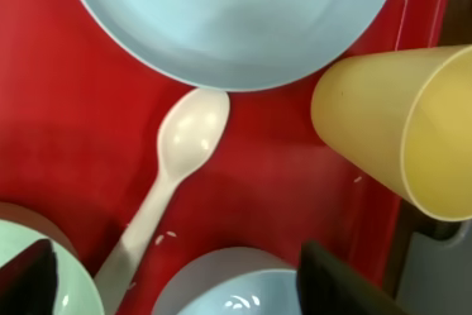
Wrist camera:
For someone standing in front of the camera and facing it, is the cup at (428, 114) to their left or right?
Left.

Would the cup at (428, 114) mostly fit inside a crop of the image's right half?
Yes.

